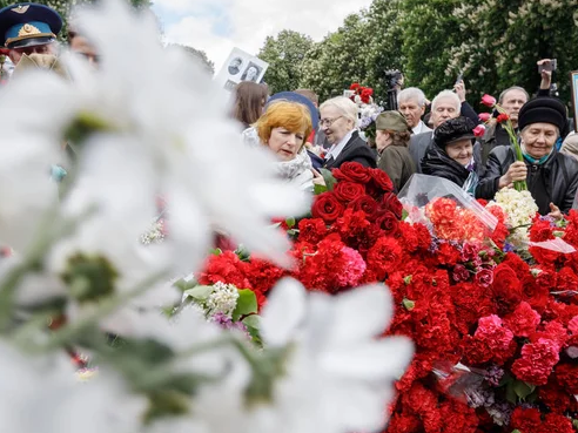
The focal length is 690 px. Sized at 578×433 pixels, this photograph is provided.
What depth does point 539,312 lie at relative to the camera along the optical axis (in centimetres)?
287

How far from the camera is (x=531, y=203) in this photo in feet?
12.5

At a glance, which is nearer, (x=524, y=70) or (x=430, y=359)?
(x=430, y=359)

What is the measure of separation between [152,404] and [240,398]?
47 mm

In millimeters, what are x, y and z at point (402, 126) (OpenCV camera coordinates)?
(867, -692, 5300)

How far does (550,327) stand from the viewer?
107 inches

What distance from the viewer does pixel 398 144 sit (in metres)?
5.37

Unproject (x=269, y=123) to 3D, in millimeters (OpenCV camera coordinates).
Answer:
(-101, -483, 3589)

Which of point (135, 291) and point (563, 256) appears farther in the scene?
point (563, 256)

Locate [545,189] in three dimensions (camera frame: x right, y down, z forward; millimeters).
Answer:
(1696, -179, 4598)

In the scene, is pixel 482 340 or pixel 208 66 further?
pixel 482 340

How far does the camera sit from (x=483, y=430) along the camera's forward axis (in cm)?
289

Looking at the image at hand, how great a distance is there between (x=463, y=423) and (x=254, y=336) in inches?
42.6

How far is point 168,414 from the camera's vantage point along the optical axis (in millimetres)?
337

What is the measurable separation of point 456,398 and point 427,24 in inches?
680

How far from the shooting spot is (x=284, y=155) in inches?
141

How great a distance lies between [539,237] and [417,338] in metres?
0.95

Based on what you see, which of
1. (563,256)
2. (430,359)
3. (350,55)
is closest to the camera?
(430,359)

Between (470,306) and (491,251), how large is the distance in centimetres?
39

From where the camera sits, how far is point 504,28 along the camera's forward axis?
46.1 feet

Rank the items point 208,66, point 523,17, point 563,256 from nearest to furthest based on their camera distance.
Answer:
point 208,66 < point 563,256 < point 523,17

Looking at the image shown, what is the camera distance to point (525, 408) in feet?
8.94

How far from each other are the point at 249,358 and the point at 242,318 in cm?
197
